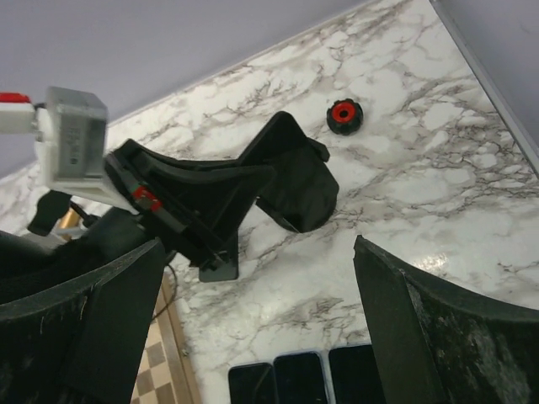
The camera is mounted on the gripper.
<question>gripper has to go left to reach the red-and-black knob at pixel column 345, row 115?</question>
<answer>no</answer>
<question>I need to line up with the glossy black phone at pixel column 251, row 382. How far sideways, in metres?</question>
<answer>0.023 to the left</answer>
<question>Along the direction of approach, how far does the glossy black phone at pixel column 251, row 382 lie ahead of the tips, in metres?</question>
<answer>0.026</answer>
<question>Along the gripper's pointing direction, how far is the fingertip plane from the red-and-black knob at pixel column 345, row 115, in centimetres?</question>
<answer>37.6</answer>
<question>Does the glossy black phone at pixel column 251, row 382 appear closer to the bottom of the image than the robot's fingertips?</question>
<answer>yes</answer>
